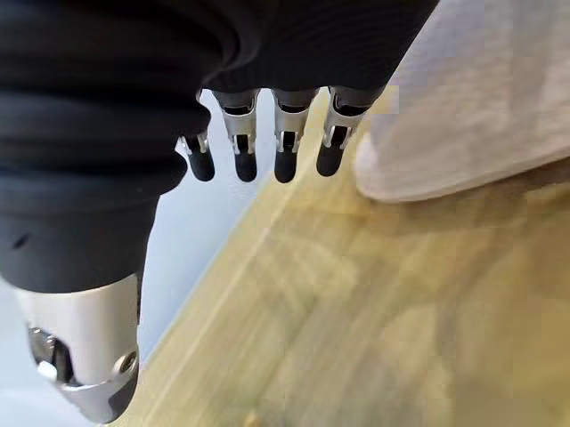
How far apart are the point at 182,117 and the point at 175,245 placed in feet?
1.38

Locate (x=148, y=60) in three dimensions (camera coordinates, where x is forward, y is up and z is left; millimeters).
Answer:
(43, 25, 19)

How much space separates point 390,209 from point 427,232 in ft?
0.11

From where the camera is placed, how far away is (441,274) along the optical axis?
0.15 meters

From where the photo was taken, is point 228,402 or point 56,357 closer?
point 56,357

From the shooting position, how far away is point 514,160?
0.13m

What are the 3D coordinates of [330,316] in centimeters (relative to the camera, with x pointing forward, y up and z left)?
(19.5, -6.2, -4.1)

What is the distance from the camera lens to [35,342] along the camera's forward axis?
66 mm

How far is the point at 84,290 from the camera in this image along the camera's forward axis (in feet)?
0.20

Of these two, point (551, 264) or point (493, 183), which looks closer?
point (551, 264)

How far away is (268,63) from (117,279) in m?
0.06

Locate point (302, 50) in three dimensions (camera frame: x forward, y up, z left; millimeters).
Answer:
(65, 41, -7)

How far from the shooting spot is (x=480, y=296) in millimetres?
133

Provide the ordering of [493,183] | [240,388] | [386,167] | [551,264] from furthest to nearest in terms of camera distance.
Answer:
[240,388]
[386,167]
[493,183]
[551,264]

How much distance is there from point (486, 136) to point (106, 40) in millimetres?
169

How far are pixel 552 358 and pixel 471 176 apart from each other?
0.285 feet

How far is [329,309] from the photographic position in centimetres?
19.8

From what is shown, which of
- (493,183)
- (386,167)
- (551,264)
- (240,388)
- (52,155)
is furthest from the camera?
(240,388)

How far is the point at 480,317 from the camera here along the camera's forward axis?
0.13 m

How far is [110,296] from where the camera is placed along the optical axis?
0.07m

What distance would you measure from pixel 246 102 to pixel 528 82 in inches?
5.23

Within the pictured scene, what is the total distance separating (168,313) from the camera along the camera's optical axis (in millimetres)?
445

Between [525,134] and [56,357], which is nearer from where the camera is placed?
[56,357]
